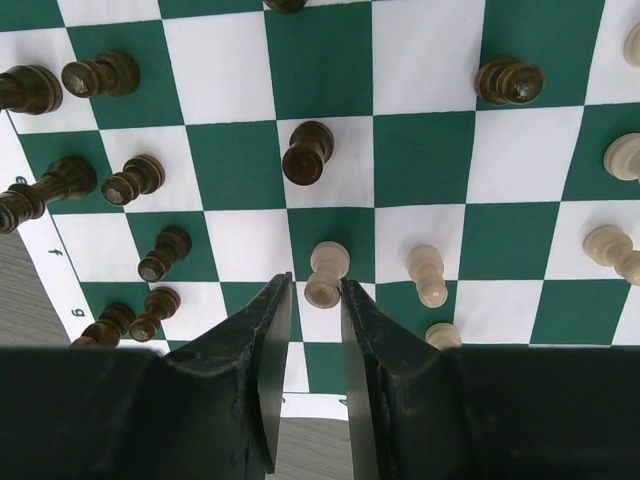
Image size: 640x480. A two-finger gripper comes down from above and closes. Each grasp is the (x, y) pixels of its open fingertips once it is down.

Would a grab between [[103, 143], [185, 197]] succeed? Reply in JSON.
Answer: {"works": true}

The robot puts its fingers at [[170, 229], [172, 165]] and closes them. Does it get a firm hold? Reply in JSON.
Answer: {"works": false, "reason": "slips"}

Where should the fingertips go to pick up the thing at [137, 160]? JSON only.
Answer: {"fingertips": [[143, 141], [146, 208]]}

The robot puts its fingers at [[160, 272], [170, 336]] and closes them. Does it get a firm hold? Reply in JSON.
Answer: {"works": true}

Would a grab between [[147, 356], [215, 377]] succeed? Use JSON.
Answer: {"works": false, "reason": "misses"}

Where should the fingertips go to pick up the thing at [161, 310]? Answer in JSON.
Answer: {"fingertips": [[128, 283], [194, 325]]}

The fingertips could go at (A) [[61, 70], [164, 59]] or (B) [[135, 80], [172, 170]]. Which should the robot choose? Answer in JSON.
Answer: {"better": "A", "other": "finger_hits_object"}

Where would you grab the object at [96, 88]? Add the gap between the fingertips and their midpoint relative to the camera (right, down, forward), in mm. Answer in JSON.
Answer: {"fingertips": [[96, 20], [131, 124]], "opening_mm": 35, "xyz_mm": [-75, -60, 141]}

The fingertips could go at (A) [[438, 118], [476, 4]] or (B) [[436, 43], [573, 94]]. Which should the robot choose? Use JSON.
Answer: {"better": "B", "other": "slips"}

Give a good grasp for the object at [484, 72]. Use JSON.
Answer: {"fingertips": [[476, 131], [527, 21]]}

